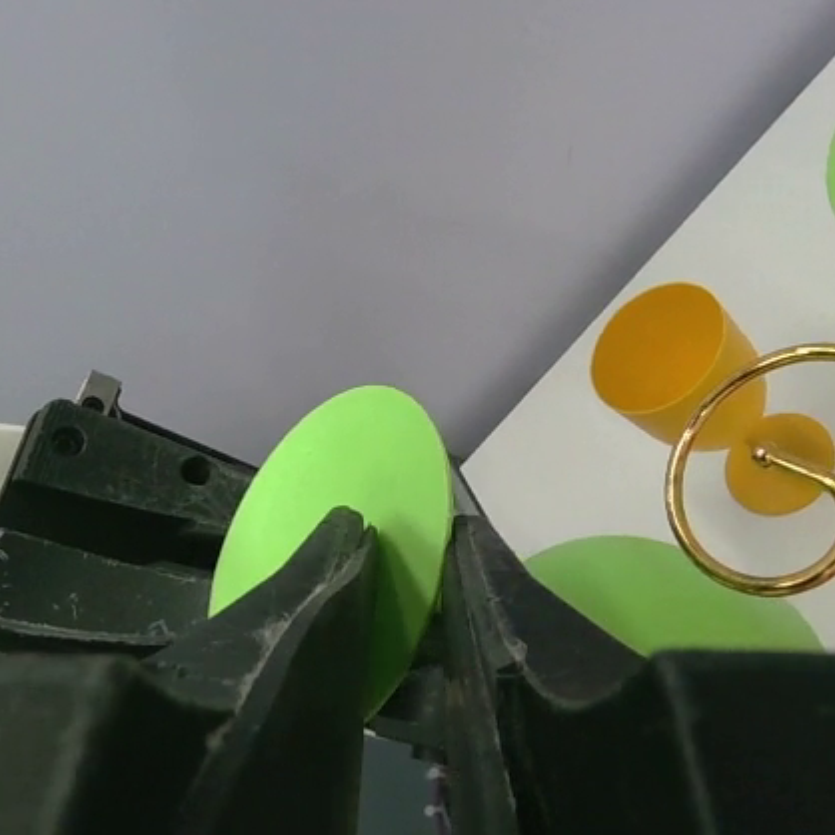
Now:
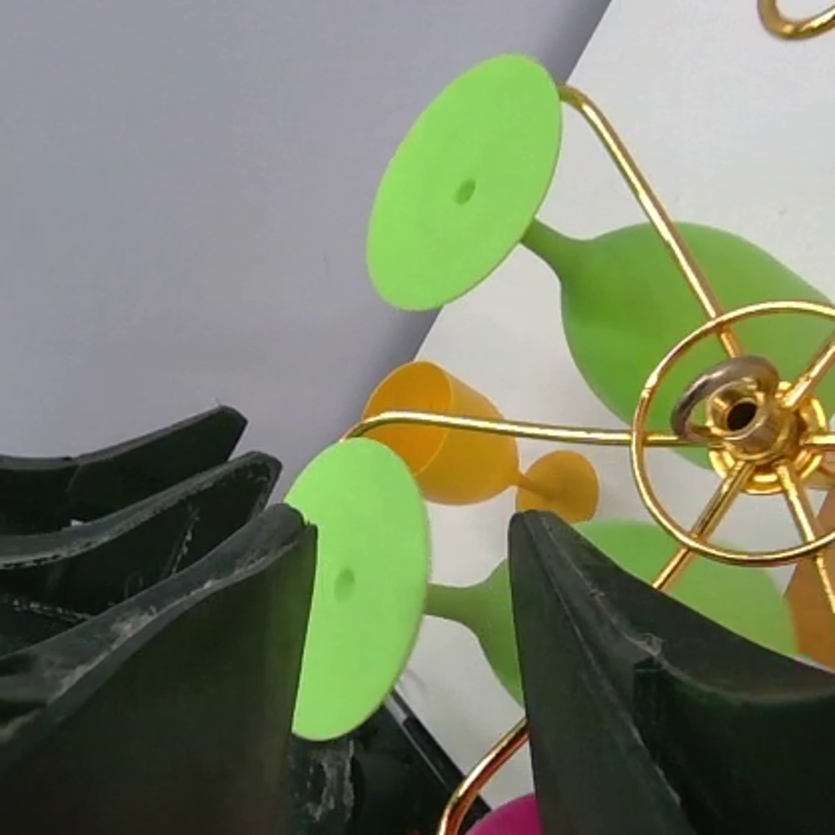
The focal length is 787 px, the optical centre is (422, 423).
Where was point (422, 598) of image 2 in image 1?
moved
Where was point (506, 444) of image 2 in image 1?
[756, 395]
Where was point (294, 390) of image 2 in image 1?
[503, 280]
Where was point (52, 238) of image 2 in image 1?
[306, 66]
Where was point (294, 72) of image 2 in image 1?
out of view
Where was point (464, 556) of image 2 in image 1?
[654, 497]
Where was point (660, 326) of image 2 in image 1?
out of view
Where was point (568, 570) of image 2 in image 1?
on the gripper
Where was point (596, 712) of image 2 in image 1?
on the gripper
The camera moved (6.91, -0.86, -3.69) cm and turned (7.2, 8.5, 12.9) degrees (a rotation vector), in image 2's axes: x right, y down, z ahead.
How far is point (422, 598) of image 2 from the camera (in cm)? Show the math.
Same point in image 1: it moved, so can't triangulate
Depth by eye: about 17.5 cm
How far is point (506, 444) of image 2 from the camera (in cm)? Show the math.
Same point in image 1: (756, 395)
Lens distortion: small
Corrected for the turn = (756, 395) rotated by (-7.2, -8.5, -12.9) degrees = (623, 435)
Disparity in x = 623 - 506 = 117 px
Pixels from centre = 623 - 422 = 201 px
Depth = (focal length * move right - pixels from centre * move ahead) / disparity = (787 * 6.91 - 201 * (-3.69)) / 117 = (5438.17 - (-741.69)) / 117 = 6179.86 / 117 = 52.8 cm
